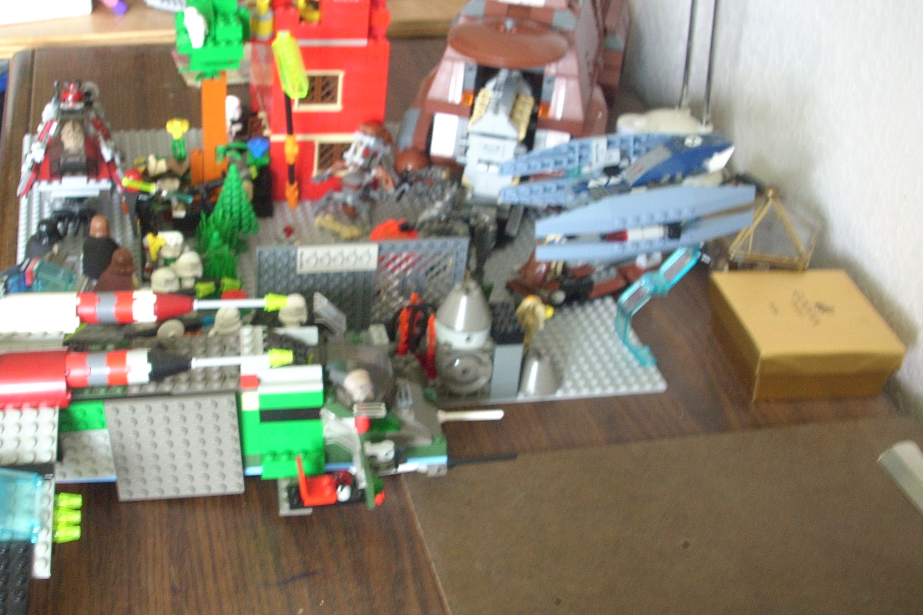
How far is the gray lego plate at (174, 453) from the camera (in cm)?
70.0
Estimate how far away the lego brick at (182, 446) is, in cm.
70.0
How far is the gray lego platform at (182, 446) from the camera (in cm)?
70.0
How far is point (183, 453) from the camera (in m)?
0.698
